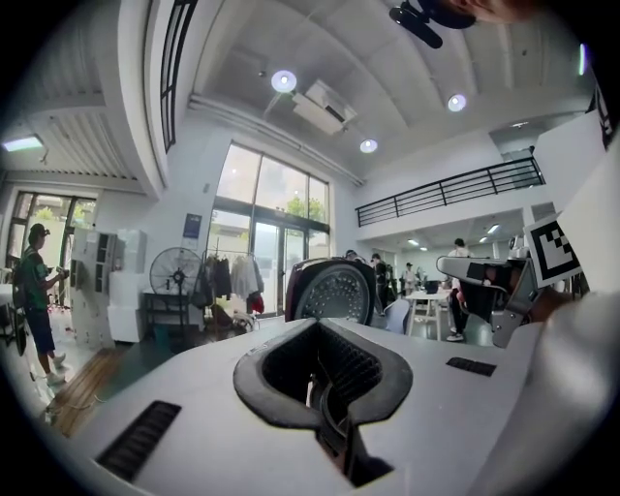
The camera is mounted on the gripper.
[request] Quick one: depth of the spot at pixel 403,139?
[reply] about 411 cm
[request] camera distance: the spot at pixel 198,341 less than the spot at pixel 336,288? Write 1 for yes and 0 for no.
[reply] 0
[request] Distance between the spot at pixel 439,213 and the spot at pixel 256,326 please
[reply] about 536 cm
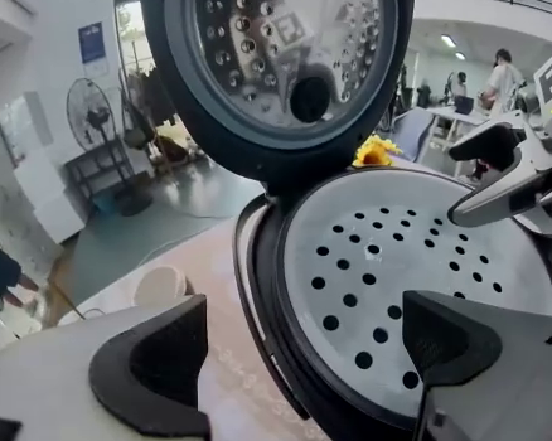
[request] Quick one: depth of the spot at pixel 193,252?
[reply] about 39 cm
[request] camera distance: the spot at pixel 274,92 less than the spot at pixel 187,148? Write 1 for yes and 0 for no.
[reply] 1
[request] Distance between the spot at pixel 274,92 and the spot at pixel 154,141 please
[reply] about 268 cm
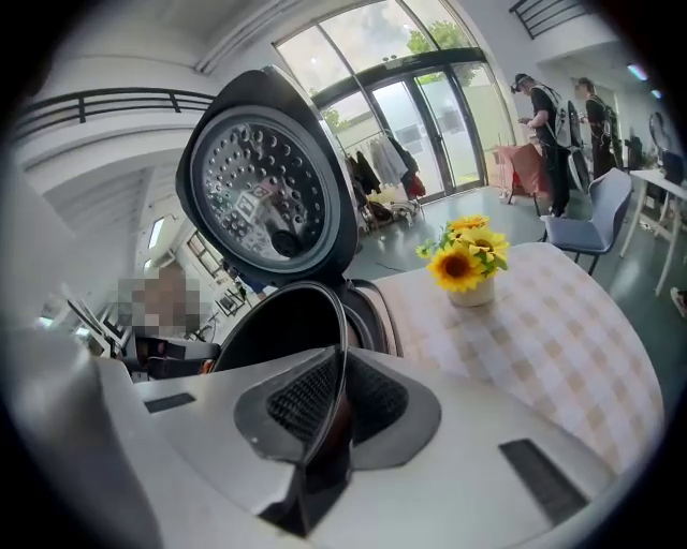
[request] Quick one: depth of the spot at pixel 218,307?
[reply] about 350 cm
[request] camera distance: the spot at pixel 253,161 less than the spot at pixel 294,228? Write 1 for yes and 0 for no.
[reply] 1
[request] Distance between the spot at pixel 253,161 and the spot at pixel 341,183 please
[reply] about 11 cm
